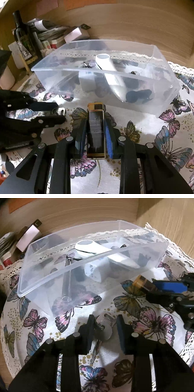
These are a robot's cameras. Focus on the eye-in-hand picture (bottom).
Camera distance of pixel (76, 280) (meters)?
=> 0.094
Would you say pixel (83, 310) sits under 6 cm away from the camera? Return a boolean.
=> False
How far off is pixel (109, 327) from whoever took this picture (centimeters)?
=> 11.3
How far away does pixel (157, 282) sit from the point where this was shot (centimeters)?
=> 11.7
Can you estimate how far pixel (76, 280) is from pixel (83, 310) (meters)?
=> 0.052
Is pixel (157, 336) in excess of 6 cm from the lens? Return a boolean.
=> True
